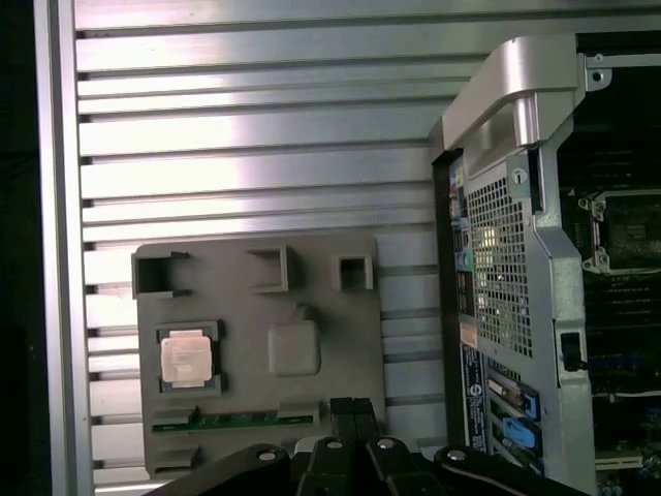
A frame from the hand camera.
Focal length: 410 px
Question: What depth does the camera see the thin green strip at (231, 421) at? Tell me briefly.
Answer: Estimated at 35.1 cm.

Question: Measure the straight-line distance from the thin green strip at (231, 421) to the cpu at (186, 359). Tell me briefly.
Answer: 6.6 cm or so.

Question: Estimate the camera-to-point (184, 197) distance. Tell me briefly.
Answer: I'd say 38.0 cm.

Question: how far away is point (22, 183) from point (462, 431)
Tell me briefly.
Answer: About 137.6 cm.

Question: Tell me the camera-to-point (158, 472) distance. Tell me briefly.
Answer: Depth: 34.3 cm.

